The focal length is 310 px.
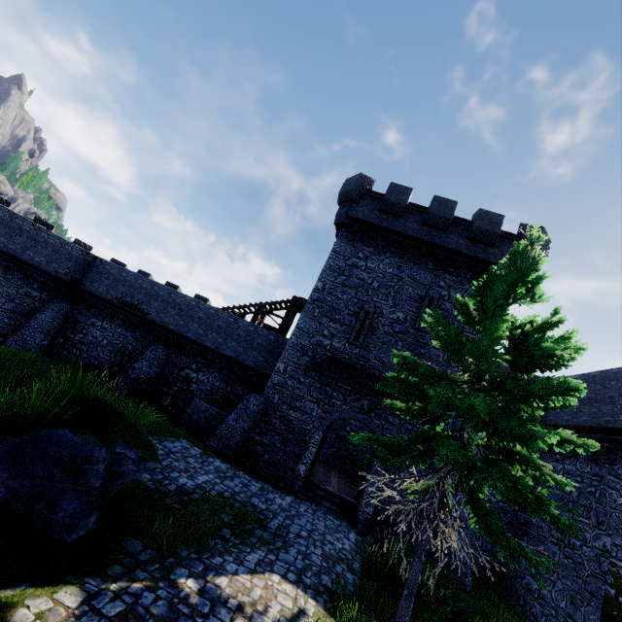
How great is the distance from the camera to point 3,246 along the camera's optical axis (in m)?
20.1

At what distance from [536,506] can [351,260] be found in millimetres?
13489

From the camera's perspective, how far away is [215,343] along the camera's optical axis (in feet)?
65.9

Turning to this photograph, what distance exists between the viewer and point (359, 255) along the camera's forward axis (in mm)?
17781

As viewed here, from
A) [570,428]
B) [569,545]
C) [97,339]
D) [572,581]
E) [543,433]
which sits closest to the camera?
[543,433]

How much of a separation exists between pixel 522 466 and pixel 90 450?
908 centimetres

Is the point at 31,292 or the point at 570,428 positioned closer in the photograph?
the point at 570,428

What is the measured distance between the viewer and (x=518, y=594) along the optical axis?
1377cm

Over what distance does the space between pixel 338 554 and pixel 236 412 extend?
773cm

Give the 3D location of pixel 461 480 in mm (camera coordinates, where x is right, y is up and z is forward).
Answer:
(3500, -3954, 7250)

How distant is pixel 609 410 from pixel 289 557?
13.3 meters

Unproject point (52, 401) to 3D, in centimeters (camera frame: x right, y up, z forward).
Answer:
(-446, -157, 537)

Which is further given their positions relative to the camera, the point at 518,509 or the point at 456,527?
the point at 518,509

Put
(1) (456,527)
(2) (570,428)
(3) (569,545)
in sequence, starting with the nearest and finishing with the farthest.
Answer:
(1) (456,527), (3) (569,545), (2) (570,428)

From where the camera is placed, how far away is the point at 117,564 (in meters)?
5.26

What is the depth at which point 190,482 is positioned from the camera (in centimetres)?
980

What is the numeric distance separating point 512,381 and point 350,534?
31.0 ft

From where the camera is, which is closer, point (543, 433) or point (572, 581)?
point (543, 433)

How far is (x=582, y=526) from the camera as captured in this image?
1204 cm

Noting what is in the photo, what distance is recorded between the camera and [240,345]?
784 inches

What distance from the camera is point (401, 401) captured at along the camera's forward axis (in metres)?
14.7

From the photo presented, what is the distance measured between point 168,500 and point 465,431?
307 inches

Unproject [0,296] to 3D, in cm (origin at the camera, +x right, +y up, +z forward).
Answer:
(-2045, 93, 2048)
